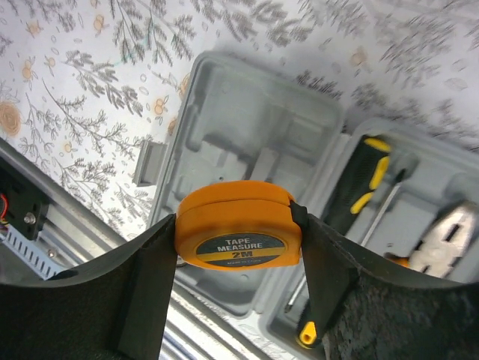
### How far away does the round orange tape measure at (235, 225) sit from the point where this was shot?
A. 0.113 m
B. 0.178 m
A. 0.113 m

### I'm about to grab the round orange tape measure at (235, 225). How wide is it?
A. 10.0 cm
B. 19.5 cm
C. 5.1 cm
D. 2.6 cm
C. 5.1 cm

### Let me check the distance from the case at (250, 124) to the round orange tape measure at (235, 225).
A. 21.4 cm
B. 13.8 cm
B. 13.8 cm

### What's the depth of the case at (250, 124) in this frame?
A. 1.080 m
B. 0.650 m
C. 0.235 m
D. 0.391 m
C. 0.235 m

